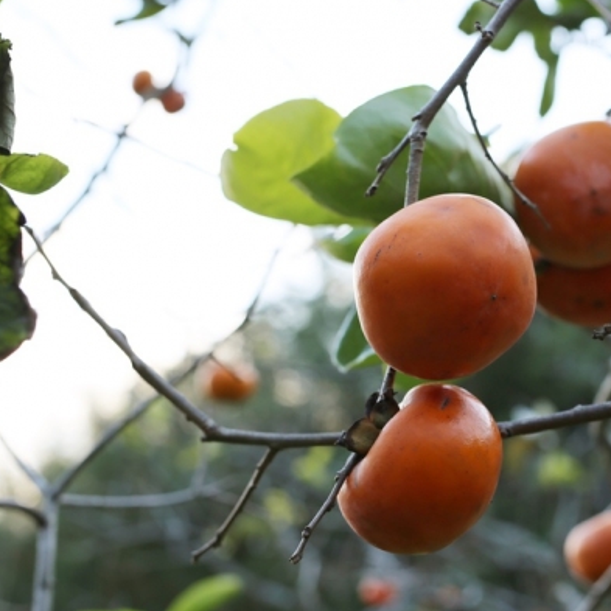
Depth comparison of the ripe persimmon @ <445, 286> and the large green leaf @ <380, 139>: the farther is the large green leaf.
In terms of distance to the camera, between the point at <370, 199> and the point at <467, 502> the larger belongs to the point at <370, 199>.
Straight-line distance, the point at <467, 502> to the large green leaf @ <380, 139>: 170 mm.
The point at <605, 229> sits 517 mm from the camera.
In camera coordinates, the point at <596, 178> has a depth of 514 mm.
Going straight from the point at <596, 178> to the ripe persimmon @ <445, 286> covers 134 mm.
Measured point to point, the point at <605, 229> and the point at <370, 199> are 103 mm apart.
